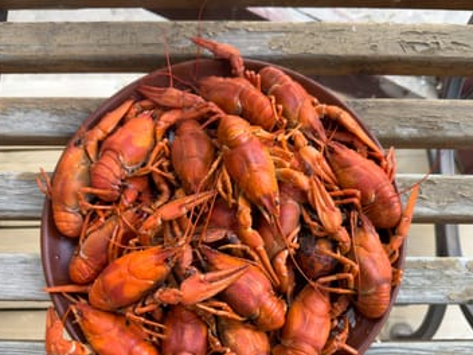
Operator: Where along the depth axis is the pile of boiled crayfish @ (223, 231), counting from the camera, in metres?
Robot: 0.563 metres
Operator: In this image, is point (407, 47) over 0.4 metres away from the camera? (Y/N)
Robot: Y
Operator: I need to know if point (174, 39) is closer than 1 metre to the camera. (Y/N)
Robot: Y
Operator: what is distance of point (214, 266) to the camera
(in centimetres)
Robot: 55.6 centimetres
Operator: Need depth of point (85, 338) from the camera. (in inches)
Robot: 21.7 inches
